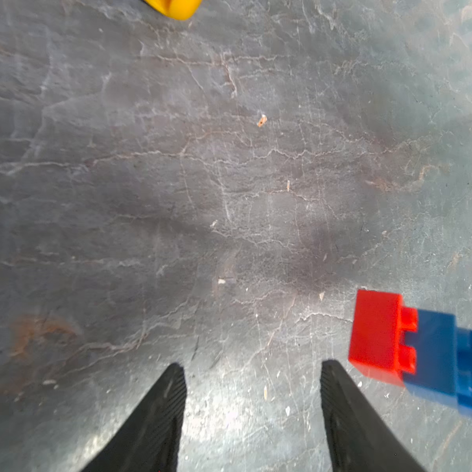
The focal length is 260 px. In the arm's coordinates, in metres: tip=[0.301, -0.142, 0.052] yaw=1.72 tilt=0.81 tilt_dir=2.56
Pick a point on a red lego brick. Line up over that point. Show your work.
Red lego brick: pixel (380, 356)
Going straight down, the gripper lands at: (202, 348)
Gap right in the image ≈ 0.052 m
Gap up in the image ≈ 0.002 m
Image right, in the arm's axes = (cos(yaw), sin(yaw)) = (cos(1.72), sin(1.72)) = (-0.149, 0.989)
Image up, in the arm's axes = (-sin(yaw), cos(yaw)) = (-0.989, -0.149)
Move = gap right · image right + gap up · image up = 0.052 · (-0.149, 0.989) + 0.002 · (-0.989, -0.149) = (-0.010, 0.051) m
New position = tip + move = (0.301, -0.142) + (-0.010, 0.051) = (0.291, -0.091) m
Distance to move = √((-0.010)² + 0.051²) = 0.052 m
Lined up before moving (within 0.02 m)? 0.052 ≥ 0.02, so no
